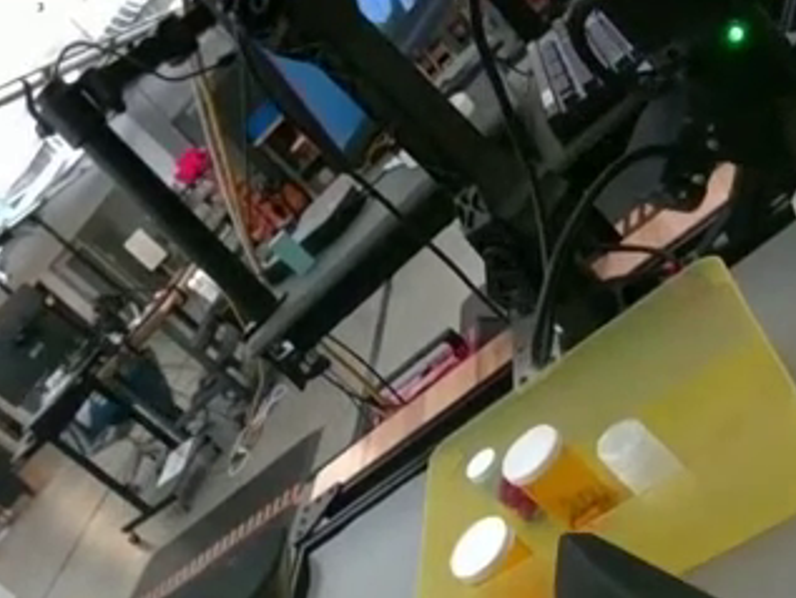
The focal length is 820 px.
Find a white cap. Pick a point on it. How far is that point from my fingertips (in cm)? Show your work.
Where the fingertips would meet: at (429, 565), depth ≈ 11.0 cm
White cap: at (538, 443), depth ≈ 52.4 cm
Forward = object depth - fingertip depth = 52.4 - 11.0 = 41.4 cm
Right of the fingertips ≈ 10.9 cm
Down from the fingertips ≈ -0.6 cm
Total distance = √(forward² + right² + down²) = √(41.4² + 10.9² + (-0.6)²) = 42.8 cm
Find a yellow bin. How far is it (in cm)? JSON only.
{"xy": [674, 378], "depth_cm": 56.3}
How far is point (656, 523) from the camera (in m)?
0.43
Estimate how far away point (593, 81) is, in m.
0.89
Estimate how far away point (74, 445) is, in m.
4.44
